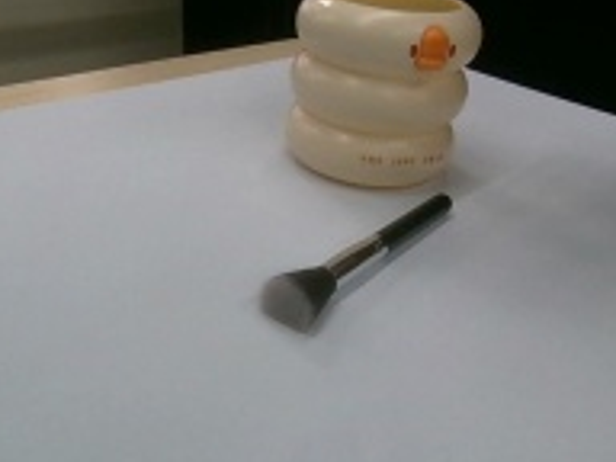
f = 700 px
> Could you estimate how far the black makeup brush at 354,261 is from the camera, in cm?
31.6 cm
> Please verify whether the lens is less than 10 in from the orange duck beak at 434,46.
no
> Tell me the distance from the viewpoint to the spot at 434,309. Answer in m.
0.309 m
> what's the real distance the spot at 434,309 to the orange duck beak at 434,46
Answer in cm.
13.8 cm
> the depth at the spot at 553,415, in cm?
26.0 cm
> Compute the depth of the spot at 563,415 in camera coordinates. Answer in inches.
10.3 in
